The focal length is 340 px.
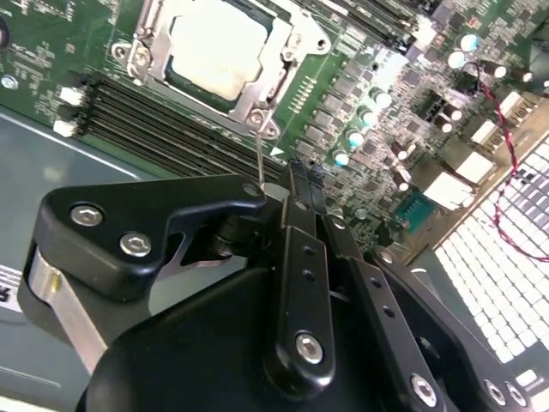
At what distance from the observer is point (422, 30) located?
16.1 centimetres

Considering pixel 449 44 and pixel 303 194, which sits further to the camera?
pixel 449 44

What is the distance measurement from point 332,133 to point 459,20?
3.37 inches

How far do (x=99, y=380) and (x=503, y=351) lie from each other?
15.9 cm

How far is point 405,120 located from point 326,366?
17.5cm

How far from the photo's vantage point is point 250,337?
2.65 inches

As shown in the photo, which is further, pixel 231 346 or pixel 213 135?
pixel 213 135

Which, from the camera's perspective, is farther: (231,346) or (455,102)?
(455,102)

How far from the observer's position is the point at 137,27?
0.174 metres

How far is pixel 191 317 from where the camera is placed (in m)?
0.066

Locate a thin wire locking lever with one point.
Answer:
[260, 154]

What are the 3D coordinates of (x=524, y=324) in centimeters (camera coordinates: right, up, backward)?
(10.5, -5.0, -14.0)

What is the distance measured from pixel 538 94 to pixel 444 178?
2.55 inches

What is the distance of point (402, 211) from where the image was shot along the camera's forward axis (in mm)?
230

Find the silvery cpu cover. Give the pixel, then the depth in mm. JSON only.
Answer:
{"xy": [283, 64], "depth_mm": 184}

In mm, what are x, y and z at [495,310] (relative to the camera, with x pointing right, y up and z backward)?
(102, -48, -154)

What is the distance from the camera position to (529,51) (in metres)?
0.181

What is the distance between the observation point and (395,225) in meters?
0.237

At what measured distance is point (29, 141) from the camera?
0.192 metres
